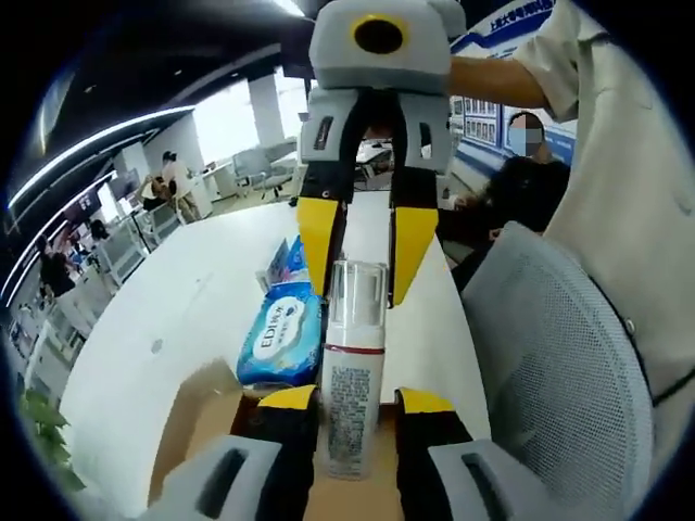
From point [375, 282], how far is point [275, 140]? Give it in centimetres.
480.3 centimeters.
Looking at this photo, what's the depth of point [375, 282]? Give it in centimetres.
10.5 centimeters.
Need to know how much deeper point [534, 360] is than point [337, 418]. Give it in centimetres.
11.3 centimeters.
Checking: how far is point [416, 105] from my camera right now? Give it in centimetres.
9.9 centimeters.
